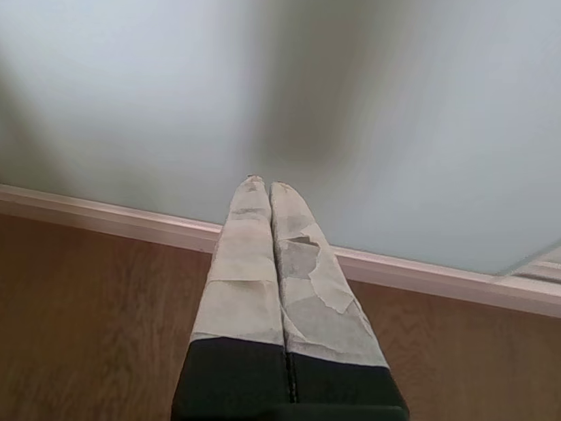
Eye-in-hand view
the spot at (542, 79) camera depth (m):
0.41
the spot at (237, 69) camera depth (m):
0.42
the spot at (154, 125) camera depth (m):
0.51
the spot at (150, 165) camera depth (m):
0.59
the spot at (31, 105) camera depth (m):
0.49
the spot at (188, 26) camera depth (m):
0.38
